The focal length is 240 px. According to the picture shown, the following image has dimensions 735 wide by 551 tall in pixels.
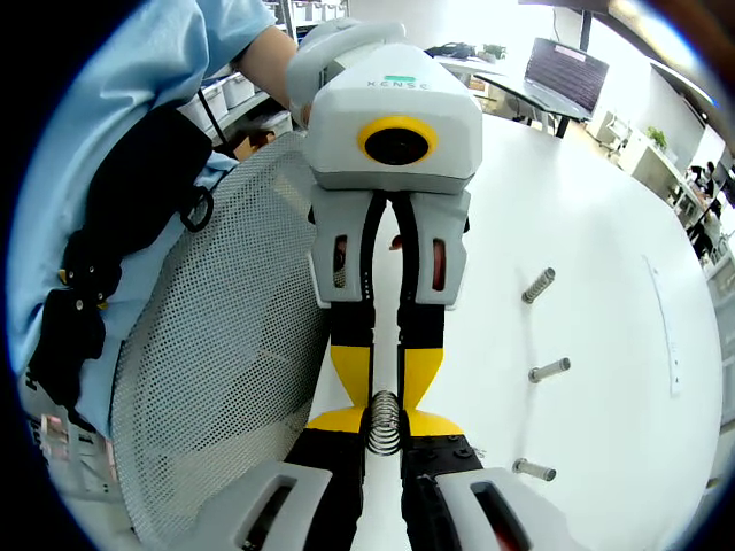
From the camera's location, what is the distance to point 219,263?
18.4 cm

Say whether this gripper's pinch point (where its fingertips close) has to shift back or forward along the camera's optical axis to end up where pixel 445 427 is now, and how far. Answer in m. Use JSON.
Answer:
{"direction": "back", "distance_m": 0.039}

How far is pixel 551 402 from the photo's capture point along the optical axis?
7.58 inches

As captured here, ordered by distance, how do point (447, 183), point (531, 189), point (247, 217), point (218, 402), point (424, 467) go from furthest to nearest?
point (531, 189) > point (247, 217) > point (218, 402) > point (447, 183) > point (424, 467)

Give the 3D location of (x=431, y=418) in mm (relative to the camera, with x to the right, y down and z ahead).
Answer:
(23, 55, 95)

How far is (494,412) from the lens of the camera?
197mm

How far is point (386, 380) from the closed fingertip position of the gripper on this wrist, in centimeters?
9.8

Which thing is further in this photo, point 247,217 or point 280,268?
point 280,268

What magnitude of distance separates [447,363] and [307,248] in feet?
0.657

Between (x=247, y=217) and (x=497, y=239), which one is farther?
(x=497, y=239)

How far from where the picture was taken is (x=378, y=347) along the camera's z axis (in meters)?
0.237

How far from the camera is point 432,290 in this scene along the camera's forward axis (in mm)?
118

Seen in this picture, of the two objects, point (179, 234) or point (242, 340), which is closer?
point (179, 234)

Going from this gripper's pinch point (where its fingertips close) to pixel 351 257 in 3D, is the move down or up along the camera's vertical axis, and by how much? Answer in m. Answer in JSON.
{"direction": "up", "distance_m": 0.079}

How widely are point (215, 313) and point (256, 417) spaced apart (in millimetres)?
109

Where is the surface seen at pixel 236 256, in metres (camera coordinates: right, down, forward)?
(-0.133, -0.034, 0.197)

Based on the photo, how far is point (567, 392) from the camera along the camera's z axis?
194mm

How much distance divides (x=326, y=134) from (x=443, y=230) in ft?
0.237

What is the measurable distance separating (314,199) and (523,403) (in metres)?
0.255

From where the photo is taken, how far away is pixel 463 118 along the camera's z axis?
5.9 centimetres

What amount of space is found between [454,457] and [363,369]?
0.065m

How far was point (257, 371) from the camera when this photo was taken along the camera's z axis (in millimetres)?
211

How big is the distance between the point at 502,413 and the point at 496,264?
0.571ft

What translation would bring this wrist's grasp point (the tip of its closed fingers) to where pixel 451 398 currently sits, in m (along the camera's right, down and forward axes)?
(0.065, 0.039, 0.083)

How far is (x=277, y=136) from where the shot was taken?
1.505 m

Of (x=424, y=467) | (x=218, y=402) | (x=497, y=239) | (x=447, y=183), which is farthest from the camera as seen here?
(x=497, y=239)

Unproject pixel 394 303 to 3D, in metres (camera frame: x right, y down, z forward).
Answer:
(0.017, 0.012, 0.258)
